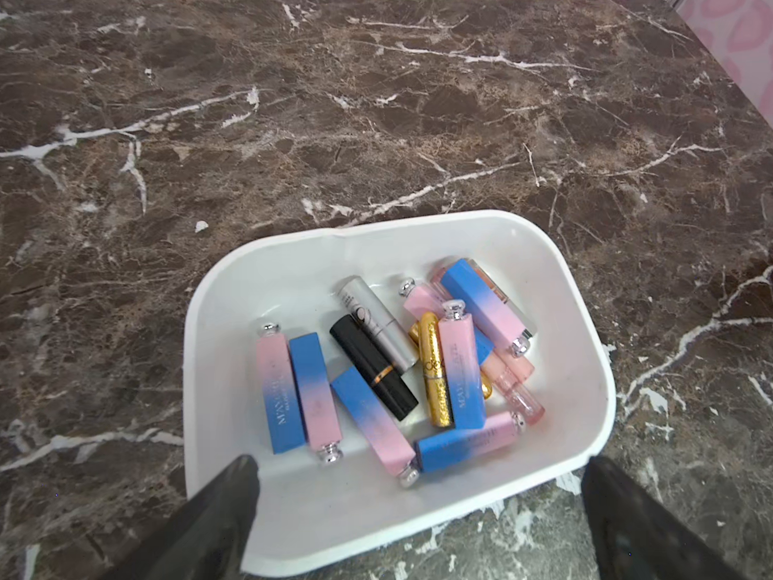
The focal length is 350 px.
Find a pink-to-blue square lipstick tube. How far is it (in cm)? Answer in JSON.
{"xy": [273, 350], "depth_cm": 23.7}
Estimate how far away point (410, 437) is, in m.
0.248
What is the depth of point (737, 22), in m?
0.567
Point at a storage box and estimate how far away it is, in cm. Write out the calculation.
Location: (339, 509)
Edges: (185, 439), (582, 301)
Apparent size = √((582 - 185)² + (439 - 301)²) = 420 px
Real size ≈ 24.5 cm
Depth = focal length · real size / apparent size = 350 · 24.5 / 420 = 20.4 cm
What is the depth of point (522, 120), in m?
0.407
